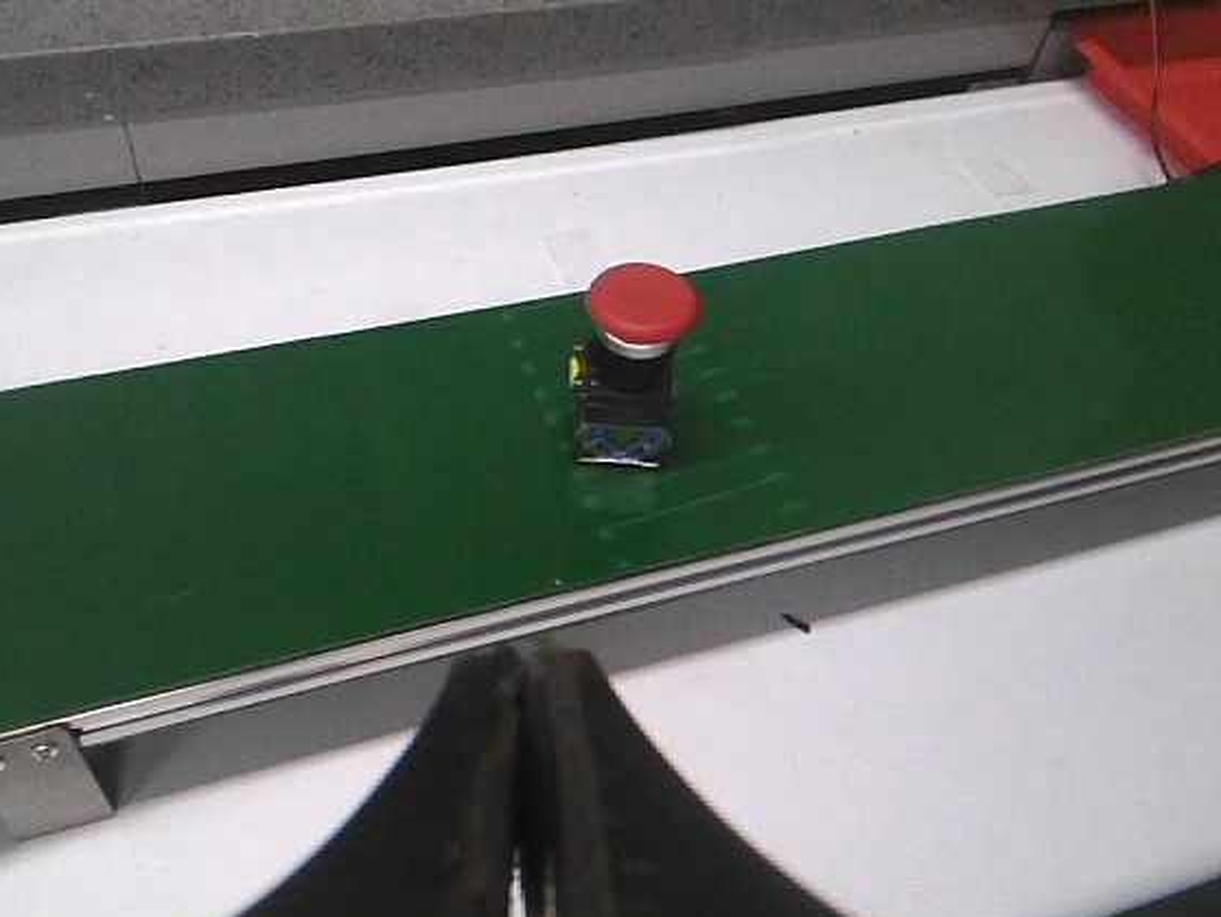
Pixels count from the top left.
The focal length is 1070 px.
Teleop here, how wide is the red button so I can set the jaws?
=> I'd say 4 cm.
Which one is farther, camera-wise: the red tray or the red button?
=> My answer is the red tray.
